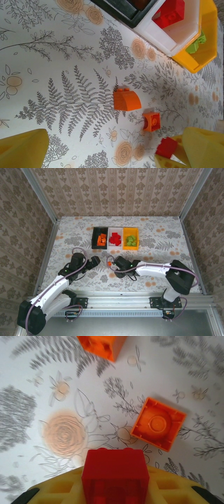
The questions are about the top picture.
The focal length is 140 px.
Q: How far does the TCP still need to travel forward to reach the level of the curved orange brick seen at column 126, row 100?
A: 10.4 cm.
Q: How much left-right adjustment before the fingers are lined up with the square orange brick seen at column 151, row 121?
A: Right: 7.1 cm.
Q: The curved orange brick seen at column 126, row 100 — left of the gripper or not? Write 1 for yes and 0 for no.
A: 0
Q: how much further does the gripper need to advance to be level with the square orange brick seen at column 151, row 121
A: 13.3 cm.
